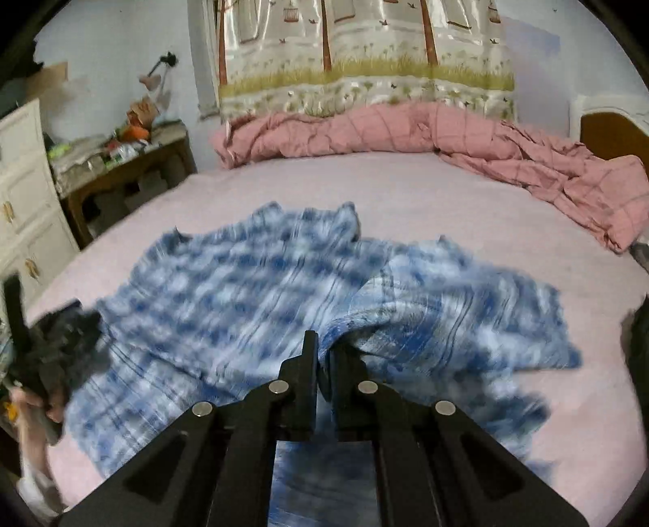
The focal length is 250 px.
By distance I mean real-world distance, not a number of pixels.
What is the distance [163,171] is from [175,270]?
151.3 centimetres

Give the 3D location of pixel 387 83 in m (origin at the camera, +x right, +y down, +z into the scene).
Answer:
(0.264, -0.778, 0.782)

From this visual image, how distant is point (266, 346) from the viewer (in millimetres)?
203

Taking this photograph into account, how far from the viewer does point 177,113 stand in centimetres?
117.7

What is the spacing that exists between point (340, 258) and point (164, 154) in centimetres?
143.5

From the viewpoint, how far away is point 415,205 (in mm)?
422

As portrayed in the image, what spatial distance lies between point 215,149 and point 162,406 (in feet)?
3.13

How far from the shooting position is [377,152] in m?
0.79

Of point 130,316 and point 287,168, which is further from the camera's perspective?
point 287,168

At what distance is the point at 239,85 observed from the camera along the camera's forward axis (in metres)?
0.91

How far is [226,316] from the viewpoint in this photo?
235 millimetres

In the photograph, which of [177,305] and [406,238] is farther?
[406,238]

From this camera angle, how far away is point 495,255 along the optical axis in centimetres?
28.0

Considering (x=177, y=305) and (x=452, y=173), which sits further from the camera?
(x=452, y=173)

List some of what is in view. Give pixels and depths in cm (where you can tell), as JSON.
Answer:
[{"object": "plaid shirt", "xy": [252, 283], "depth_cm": 27.7}, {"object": "white cabinet", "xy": [24, 190]}]

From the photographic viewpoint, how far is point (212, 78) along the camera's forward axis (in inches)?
44.24

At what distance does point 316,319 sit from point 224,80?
1297 mm

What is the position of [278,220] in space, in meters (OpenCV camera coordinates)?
(-0.074, -0.087, 0.411)
